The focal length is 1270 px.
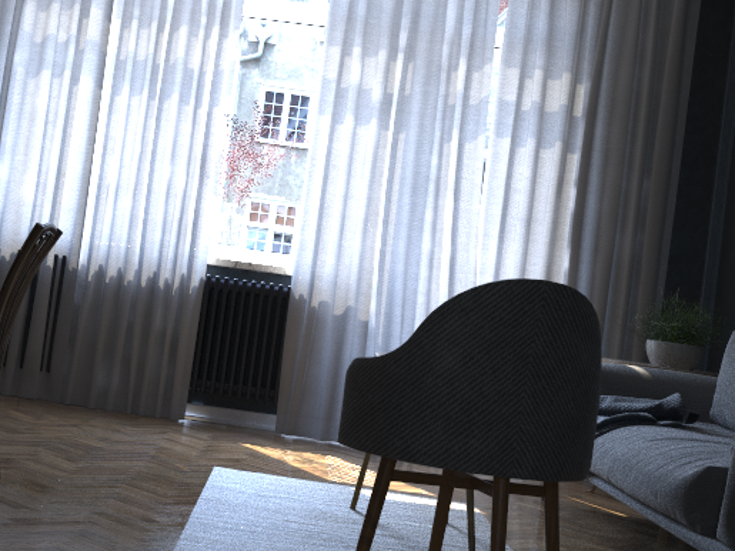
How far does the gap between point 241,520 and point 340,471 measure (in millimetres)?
1488

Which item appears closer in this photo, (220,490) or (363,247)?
(220,490)

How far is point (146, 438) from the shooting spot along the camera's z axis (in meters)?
5.43

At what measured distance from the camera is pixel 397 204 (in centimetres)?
635

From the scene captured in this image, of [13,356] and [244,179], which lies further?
[244,179]

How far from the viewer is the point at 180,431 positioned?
5860 mm

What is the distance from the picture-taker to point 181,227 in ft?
20.6

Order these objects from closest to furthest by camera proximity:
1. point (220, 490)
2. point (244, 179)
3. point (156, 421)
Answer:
point (220, 490)
point (156, 421)
point (244, 179)

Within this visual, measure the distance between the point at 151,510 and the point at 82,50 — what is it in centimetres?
321

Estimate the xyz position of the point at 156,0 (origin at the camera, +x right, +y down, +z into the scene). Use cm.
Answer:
(-107, -140, 634)

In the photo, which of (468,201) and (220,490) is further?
(468,201)

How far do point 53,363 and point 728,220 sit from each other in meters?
3.41

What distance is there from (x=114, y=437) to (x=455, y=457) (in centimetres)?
272

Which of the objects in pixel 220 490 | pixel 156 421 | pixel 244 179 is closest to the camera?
pixel 220 490

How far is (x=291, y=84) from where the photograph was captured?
22.2ft

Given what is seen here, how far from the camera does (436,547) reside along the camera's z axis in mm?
3314

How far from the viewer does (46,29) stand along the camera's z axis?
20.8 ft

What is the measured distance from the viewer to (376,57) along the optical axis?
6.36m

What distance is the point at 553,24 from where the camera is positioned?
640cm

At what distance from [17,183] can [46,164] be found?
0.17 meters

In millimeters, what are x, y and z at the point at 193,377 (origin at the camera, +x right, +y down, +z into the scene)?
(-877, 514, 6341)

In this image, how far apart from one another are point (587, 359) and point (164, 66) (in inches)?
150

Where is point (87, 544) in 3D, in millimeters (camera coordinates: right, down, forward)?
(-713, 687, 3200)
